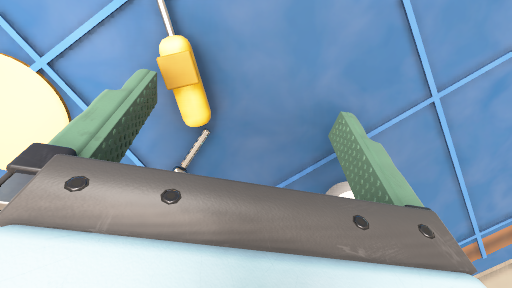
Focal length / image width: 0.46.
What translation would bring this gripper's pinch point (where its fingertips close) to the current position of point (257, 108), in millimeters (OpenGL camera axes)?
(4, 3, -32)

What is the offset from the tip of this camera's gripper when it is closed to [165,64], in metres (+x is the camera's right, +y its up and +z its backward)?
(-0.051, 0.024, 0.005)

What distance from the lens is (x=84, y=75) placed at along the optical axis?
0.16 meters

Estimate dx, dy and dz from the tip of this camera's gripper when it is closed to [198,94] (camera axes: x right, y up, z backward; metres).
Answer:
(-0.034, 0.009, -0.008)

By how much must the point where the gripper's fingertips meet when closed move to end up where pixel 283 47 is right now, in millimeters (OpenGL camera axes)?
(22, 43, -16)

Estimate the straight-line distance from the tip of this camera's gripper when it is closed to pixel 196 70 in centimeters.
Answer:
4.3

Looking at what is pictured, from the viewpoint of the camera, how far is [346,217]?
67 mm

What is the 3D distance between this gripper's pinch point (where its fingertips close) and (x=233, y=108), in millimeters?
33

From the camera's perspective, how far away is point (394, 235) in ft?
0.22

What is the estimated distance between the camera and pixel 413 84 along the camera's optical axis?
0.18m

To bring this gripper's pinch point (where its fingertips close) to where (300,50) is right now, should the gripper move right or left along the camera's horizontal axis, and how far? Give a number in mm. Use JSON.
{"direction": "right", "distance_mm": 34}

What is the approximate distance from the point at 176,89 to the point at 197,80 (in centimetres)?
1.6

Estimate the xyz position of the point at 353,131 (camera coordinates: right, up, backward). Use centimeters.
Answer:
(5.4, 0.7, -13.6)

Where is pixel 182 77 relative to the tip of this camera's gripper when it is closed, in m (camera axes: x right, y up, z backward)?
(-0.042, 0.018, 0.001)

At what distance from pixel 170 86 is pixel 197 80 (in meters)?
0.02

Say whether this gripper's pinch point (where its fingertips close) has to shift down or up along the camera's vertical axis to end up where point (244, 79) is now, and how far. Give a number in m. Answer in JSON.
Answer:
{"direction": "up", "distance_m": 0.023}

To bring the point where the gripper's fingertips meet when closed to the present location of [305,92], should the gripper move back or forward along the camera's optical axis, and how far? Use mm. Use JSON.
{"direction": "forward", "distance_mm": 30}

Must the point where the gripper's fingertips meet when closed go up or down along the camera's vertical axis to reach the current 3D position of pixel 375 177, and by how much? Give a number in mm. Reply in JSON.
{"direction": "down", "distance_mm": 38}

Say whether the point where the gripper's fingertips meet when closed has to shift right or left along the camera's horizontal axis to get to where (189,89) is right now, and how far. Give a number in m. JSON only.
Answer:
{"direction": "left", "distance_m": 0.039}

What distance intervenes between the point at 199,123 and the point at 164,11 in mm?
70
